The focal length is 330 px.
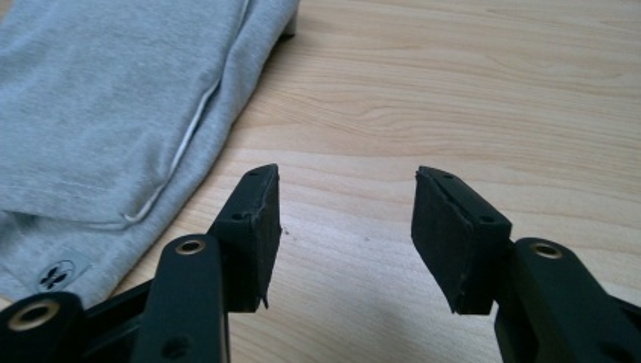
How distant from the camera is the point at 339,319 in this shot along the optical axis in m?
0.13

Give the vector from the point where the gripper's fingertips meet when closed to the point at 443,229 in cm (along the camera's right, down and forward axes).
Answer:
(2.3, 0.6, -2.9)

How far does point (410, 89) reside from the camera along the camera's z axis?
8.16 inches

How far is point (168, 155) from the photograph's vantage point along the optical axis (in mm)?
175

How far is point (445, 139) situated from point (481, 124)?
0.081 feet

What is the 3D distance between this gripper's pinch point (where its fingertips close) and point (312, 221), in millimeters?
50

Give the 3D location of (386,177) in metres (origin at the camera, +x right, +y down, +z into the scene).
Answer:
(0.034, -0.002, 0.170)

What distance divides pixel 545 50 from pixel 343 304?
215 mm

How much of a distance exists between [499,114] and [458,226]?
142 mm

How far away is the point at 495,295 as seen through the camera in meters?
0.07

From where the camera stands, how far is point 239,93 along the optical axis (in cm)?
20.0

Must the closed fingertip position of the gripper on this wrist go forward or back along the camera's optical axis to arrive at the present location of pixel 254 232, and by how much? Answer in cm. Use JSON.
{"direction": "back", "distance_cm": 3.9}

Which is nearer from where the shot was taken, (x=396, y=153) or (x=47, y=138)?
(x=396, y=153)

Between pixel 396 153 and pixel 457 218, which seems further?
pixel 396 153

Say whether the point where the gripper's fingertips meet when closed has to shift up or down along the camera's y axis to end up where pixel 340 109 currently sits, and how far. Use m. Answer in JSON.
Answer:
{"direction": "up", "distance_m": 0.051}

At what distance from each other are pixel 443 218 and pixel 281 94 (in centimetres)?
15.9

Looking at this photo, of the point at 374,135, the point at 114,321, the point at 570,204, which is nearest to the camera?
the point at 114,321

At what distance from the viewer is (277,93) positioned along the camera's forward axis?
217 millimetres

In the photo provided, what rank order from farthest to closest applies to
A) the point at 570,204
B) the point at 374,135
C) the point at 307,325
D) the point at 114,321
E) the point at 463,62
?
the point at 463,62 > the point at 374,135 > the point at 570,204 > the point at 307,325 > the point at 114,321

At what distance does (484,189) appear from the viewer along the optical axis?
16.0 cm

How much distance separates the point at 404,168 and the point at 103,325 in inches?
5.63

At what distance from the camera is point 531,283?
60 millimetres

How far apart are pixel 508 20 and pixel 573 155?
13.1 centimetres

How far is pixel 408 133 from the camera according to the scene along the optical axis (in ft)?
0.61

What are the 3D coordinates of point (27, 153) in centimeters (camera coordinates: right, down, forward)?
(-17.4, -1.6, 19.4)

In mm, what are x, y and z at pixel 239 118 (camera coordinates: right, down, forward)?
(-50, -39, 206)
